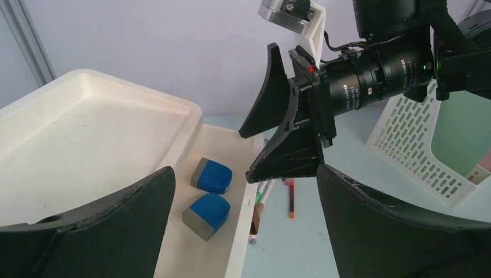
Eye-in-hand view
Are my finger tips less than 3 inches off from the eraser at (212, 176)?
no
